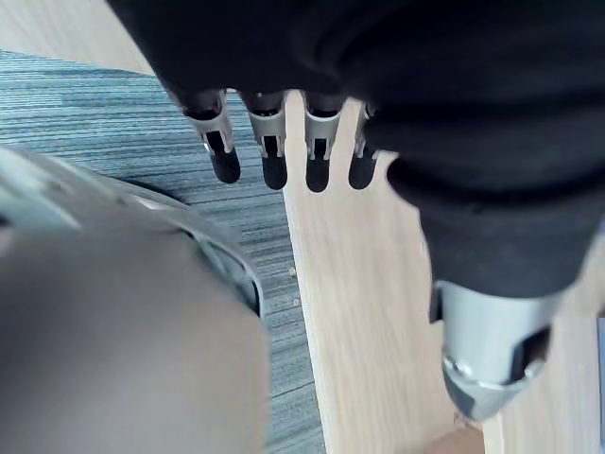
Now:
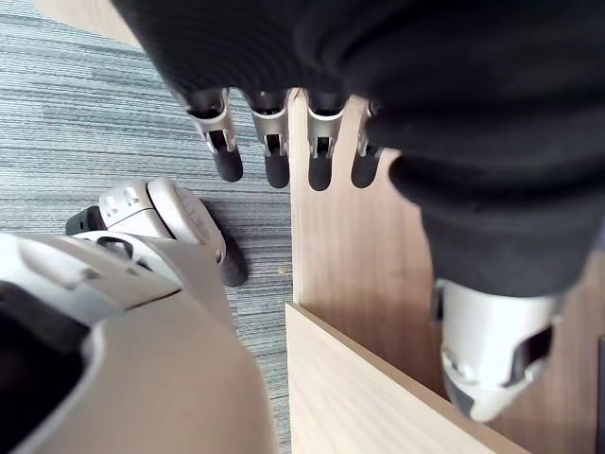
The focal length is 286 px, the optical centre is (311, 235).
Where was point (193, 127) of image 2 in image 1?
[176, 139]
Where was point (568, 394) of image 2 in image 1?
[570, 380]
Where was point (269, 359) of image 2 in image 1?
[285, 355]
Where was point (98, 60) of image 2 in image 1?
[66, 84]
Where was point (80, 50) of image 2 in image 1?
[46, 77]
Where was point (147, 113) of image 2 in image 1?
[127, 133]
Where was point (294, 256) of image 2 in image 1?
[295, 255]
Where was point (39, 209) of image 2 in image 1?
hidden
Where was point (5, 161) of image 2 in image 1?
out of view
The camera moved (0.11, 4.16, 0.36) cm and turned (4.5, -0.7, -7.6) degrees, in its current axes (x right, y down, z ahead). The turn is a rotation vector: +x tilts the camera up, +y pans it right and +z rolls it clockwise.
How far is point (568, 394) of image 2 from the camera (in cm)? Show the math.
Match in image 1: (570, 380)
Lens distortion: small
Without the rotation = (570, 380) rotated by (-4.5, 0.7, 7.6) degrees = (565, 447)
Parallax in y = 447 - 394 = 53 px
Pixels from centre = 447 - 235 = 212 px
Depth = (focal length * move down - pixels from centre * move ahead) / parallax = (286 * 4.16 - 212 * 0.36) / 53 = (1189.76 - 76.32) / 53 = 1113.44 / 53 = 21.0 cm
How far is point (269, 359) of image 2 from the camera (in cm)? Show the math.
Match in image 1: (285, 355)
Lens distortion: small
Without the rotation = (285, 355) rotated by (-4.5, 0.7, 7.6) degrees = (270, 378)
Parallax in y = 378 - 359 = 19 px
Pixels from centre = 378 - 235 = 143 px
Depth = (focal length * move down - pixels from centre * move ahead) / parallax = (286 * 4.16 - 143 * 0.36) / 19 = (1189.76 - 51.48) / 19 = 1138.28 / 19 = 59.9 cm
